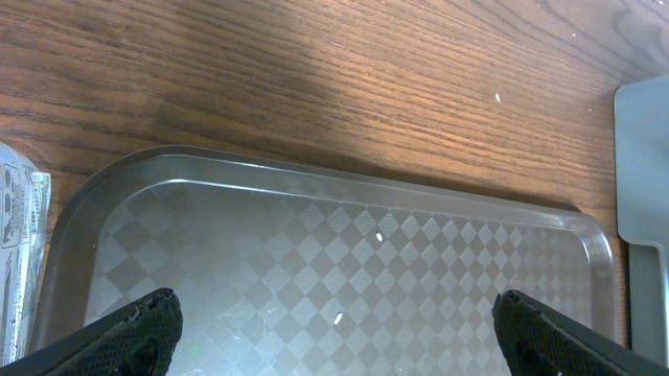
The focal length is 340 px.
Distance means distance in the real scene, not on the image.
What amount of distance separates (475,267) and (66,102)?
265 millimetres

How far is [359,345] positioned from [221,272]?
0.311ft

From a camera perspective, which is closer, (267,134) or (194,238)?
(194,238)

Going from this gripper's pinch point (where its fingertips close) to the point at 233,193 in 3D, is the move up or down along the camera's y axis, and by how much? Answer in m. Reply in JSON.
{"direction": "up", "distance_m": 0.031}

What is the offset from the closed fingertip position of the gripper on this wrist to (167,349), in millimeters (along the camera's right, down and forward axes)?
(-47, 12, 0)

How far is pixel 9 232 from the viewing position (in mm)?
109

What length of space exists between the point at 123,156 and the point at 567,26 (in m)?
0.406

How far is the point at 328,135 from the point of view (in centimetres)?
21.1

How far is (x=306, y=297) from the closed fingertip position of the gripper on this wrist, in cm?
10.4

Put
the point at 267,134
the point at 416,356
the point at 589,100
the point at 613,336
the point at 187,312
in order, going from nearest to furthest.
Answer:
the point at 187,312 → the point at 267,134 → the point at 416,356 → the point at 613,336 → the point at 589,100

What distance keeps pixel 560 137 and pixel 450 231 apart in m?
0.169

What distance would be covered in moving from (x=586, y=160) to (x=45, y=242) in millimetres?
420

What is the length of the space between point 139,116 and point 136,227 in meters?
0.054

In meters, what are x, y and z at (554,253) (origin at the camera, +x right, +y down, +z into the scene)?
(0.188, 0.056, 0.292)

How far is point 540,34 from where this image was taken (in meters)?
0.317

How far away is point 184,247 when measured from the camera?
0.554 feet

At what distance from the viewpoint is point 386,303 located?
0.709 feet

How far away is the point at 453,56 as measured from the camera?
264 mm

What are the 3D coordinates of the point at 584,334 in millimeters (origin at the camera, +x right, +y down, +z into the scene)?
(50, 30, 68)

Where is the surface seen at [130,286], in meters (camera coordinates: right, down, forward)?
(-0.097, 0.046, 0.157)

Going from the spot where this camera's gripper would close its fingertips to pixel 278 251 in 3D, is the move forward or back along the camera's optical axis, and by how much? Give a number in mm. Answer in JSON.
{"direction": "forward", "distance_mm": 94}

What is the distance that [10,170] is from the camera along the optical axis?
0.108 m

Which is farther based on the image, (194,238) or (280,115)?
(280,115)

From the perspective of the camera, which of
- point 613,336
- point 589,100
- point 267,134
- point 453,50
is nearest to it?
point 267,134

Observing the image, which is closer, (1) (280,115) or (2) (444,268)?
(1) (280,115)

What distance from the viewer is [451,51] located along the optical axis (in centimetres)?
26.4

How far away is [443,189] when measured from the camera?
0.789 ft
